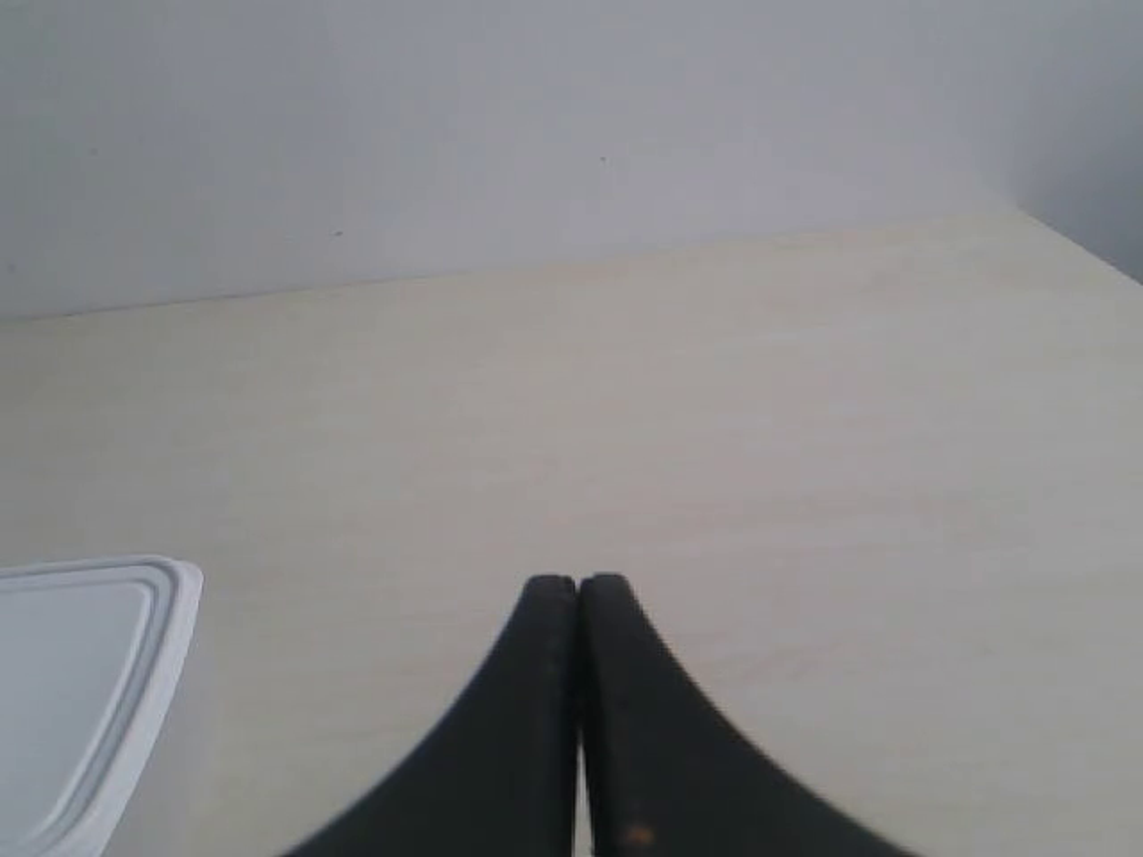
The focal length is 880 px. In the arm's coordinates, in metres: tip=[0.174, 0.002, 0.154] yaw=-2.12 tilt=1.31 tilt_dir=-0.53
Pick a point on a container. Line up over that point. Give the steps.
Container: at (81, 686)
Where the gripper would land: below the image
Gap right in the image ~ -0.160 m
Gap up in the image ~ 0.093 m
Image right, in the arm's axes = (cos(yaw), sin(yaw)) = (cos(-2.12), sin(-2.12)) = (-0.522, -0.853)
Image up, in the arm's axes = (-sin(yaw), cos(yaw)) = (0.853, -0.522)
Move = gap right * image right + gap up * image up = -0.160 * (-0.522, -0.853) + 0.093 * (0.853, -0.522) = (0.163, 0.088) m
Goal = tip + move = (0.174, 0.002) + (0.163, 0.088) = (0.337, 0.090) m
Distance to move = sqrt(0.163**2 + 0.088**2) = 0.185 m
Already lined up (within 0.02 m)? 0.185 >= 0.02, so no
